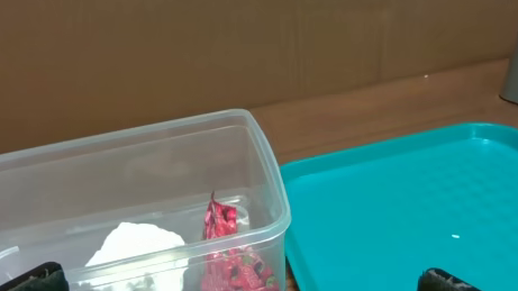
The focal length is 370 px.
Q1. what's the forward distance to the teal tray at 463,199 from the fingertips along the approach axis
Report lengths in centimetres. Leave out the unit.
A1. 22.3

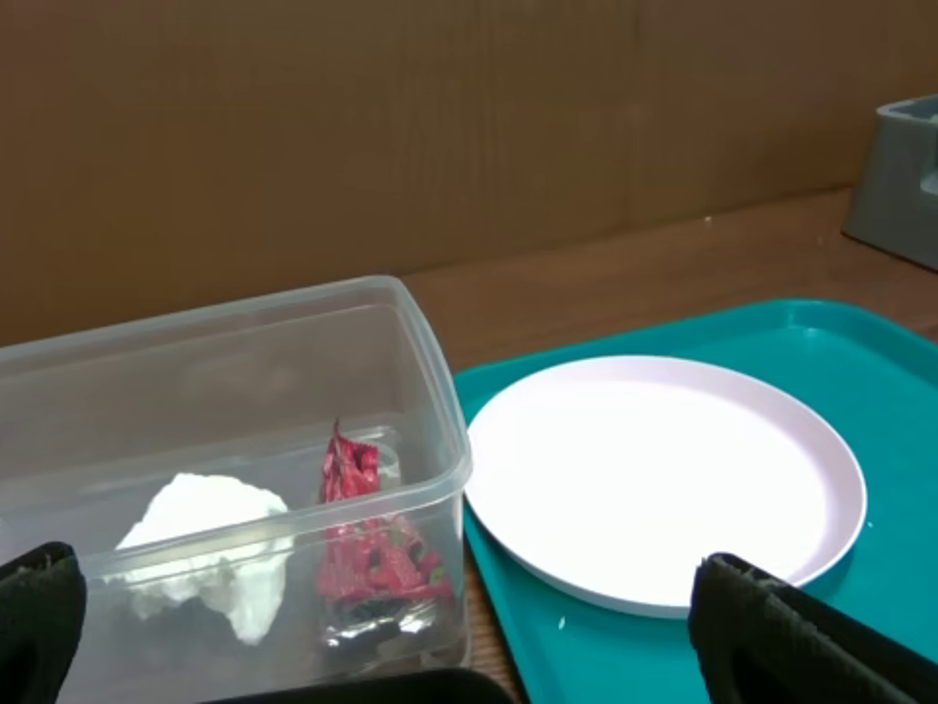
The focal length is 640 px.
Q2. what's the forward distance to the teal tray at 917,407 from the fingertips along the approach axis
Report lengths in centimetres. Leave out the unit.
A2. 23.1

